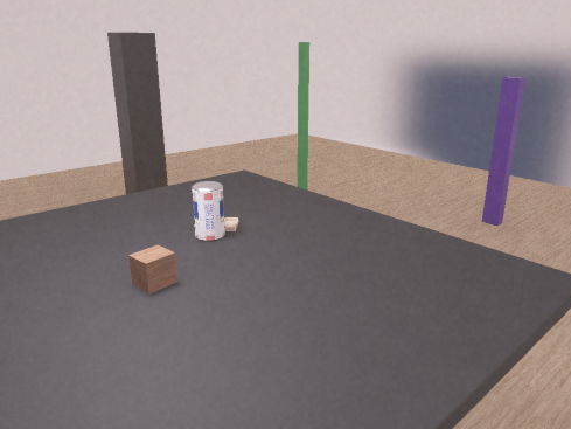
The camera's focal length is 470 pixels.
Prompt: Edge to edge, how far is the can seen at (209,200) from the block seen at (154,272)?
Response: 15.8 cm

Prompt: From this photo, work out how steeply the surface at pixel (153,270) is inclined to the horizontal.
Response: 90°

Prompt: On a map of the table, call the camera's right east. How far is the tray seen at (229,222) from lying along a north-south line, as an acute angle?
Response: 1°

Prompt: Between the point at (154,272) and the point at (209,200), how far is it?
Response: 23.3 cm

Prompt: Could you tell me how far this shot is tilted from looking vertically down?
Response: 70°

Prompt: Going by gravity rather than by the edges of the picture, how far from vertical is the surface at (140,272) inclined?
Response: 0°

